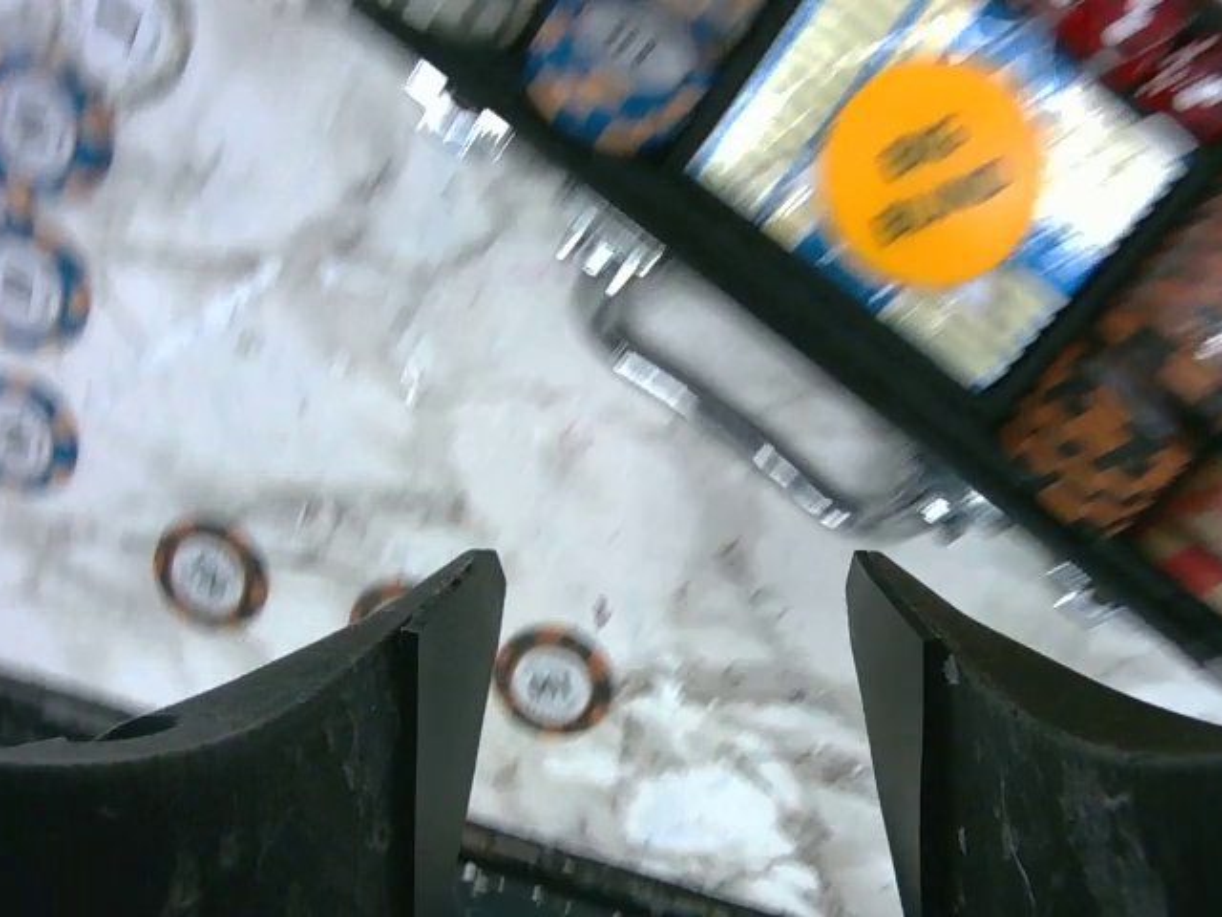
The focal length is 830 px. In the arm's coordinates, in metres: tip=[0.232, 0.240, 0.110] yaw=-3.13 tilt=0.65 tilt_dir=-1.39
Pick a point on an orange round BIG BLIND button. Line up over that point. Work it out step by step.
Orange round BIG BLIND button: at (930, 153)
Spot straight below the gripper: (734, 452)
Gap right in the image ~ 0.048 m
Gap up in the image ~ 0.076 m
Image right, in the arm's axes = (cos(yaw), sin(yaw)) = (cos(-3.13), sin(-3.13)) = (-1.000, -0.012)
Image up, in the arm's axes = (-sin(yaw), cos(yaw)) = (0.012, -1.000)
Move = gap right * image right + gap up * image up = 0.048 * (-1.000, -0.012) + 0.076 * (0.012, -1.000) = (-0.047, -0.077) m
Target = tip + move = (0.232, 0.240) + (-0.047, -0.077) = (0.185, 0.163) m
Length of the move = sqrt((-0.047)**2 + (-0.077)**2) = 0.090 m
Lined up to begin with (within 0.02 m)? 0.090 >= 0.02, so no
